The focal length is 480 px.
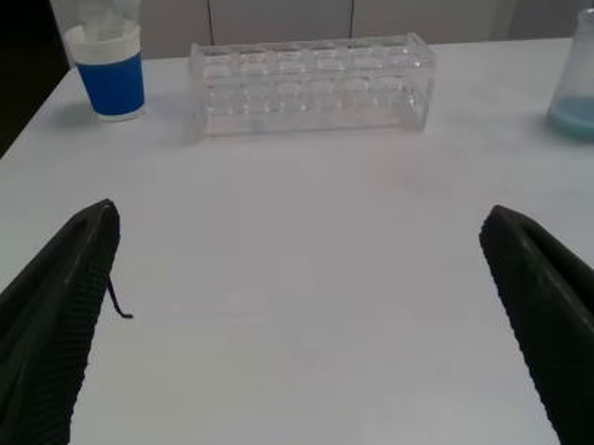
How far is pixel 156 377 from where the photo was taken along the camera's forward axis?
275 mm

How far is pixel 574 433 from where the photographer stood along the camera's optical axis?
8.4 cm

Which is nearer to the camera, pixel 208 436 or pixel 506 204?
pixel 208 436

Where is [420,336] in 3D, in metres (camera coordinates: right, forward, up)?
(0.076, 0.303, -0.072)

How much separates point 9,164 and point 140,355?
294mm

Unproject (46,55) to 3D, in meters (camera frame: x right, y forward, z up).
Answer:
(-1.494, 2.732, 0.998)

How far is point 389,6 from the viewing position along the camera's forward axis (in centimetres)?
128.6

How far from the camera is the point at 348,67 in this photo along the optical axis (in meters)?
0.479

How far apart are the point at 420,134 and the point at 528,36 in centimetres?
106.3

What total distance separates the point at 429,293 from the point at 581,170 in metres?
0.225

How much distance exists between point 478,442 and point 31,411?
24.4 cm

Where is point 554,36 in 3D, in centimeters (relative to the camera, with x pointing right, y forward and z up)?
(67.0, 131.4, 48.6)

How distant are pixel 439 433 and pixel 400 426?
2.0cm

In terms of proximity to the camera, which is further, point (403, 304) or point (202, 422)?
point (403, 304)

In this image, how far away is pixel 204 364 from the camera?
0.930 ft

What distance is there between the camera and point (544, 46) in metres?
0.693

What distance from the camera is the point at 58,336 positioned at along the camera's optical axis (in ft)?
0.255

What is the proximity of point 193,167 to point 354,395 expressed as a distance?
26.9 centimetres

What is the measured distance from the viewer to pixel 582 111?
47.3cm

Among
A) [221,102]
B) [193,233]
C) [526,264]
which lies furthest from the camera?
[221,102]

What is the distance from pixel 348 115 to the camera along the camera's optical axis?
499 millimetres

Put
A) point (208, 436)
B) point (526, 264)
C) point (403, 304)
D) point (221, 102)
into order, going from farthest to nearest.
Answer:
point (221, 102)
point (403, 304)
point (208, 436)
point (526, 264)
